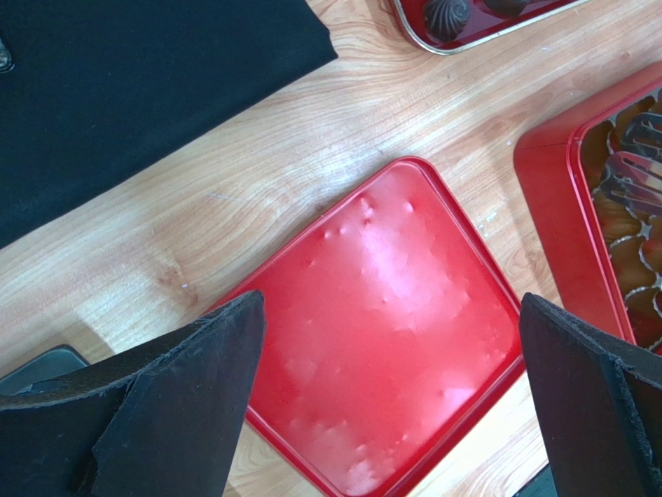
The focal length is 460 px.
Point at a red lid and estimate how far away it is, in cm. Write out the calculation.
Location: (391, 362)
Endpoints: (264, 436), (487, 252)
Span in pixels = √((487 − 264)² + (436 − 252)²) = 289 px
True span ≈ 19.1 cm
Distance = focal length × true span / span in pixels = 460 × 19.1 / 289 = 30.4 cm
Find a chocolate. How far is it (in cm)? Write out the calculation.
Location: (438, 14)
Endpoints: (424, 17), (469, 17)
Span in pixels = 469 − 424 = 45 px
True span ≈ 2.7 cm
Distance = focal length × true span / span in pixels = 460 × 2.7 / 45 = 27.6 cm
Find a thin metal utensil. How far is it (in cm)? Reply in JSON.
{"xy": [644, 184], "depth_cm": 30.1}
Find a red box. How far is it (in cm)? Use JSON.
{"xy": [557, 182], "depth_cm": 29.9}
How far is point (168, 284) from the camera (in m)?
0.249
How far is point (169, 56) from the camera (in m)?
0.227
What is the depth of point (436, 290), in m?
0.315
